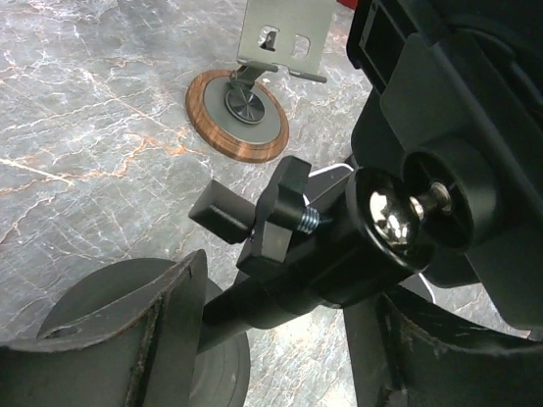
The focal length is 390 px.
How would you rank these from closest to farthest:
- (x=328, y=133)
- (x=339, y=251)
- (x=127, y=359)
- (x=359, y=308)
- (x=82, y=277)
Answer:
(x=127, y=359), (x=339, y=251), (x=359, y=308), (x=82, y=277), (x=328, y=133)

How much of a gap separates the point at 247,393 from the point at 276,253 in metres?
0.159

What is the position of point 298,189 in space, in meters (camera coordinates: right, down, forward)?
(0.007, -0.004, 0.102)

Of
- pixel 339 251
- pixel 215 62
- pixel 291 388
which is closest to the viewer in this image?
pixel 339 251

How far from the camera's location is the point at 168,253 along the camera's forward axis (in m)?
0.240

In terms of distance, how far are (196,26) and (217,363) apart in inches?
11.62

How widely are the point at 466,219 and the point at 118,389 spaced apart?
80 mm

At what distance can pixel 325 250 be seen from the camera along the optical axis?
96 millimetres

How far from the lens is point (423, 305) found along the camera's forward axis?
92 mm

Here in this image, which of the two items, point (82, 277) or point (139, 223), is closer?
point (82, 277)

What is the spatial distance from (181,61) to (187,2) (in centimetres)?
8.3

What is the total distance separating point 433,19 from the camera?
97 millimetres

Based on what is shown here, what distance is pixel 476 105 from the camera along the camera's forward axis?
0.283 ft

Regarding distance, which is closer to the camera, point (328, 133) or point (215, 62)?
point (215, 62)

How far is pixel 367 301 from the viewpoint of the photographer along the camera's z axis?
104 millimetres

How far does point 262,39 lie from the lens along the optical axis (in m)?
0.273

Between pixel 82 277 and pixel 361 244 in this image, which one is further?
pixel 82 277

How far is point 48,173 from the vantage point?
227 millimetres

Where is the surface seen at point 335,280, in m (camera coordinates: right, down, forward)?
(0.016, 0.020, 0.097)

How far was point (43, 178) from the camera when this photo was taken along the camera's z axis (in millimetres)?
225

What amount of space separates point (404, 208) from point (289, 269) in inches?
1.41

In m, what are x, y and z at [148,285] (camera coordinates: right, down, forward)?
(-0.035, 0.023, 0.109)

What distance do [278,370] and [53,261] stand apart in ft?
0.480
